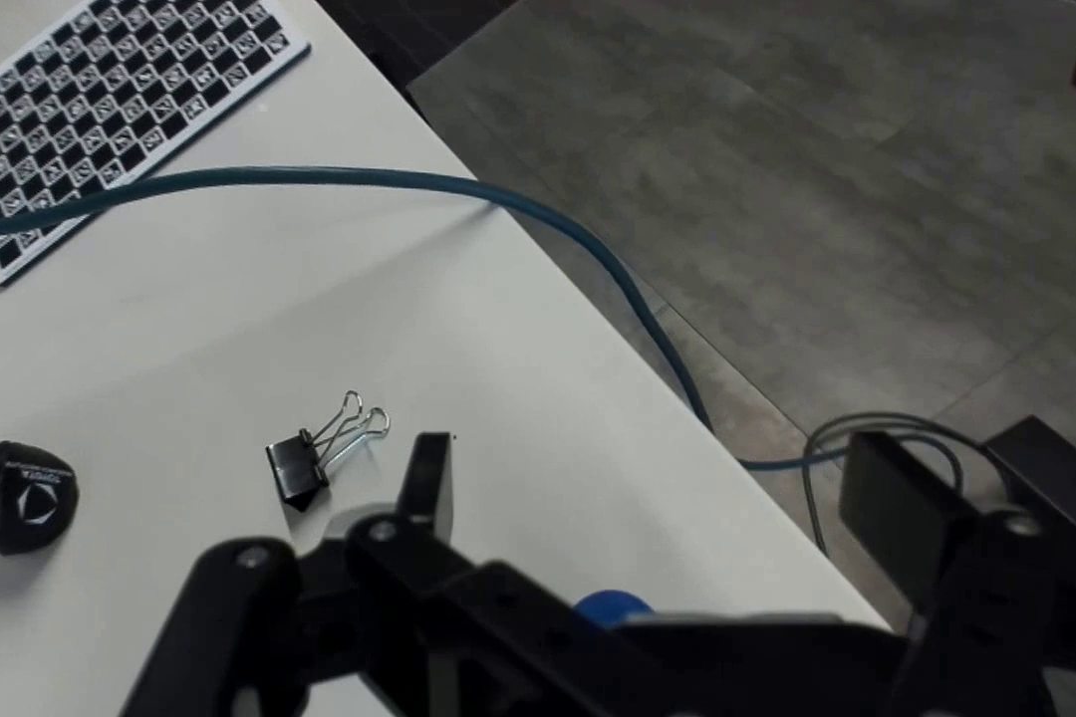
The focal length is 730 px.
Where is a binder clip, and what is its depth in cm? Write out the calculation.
Location: (303, 456)
Edges: (277, 486), (362, 407)
Apparent size = √((362 − 277)² + (486 − 407)²) = 116 px
Actual size ≈ 5.3 cm
Depth = focal length × actual size ÷ apparent size = 730 × 5.3 ÷ 116 = 33.4 cm
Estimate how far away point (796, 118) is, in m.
1.549
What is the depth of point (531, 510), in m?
0.285
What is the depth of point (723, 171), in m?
1.557
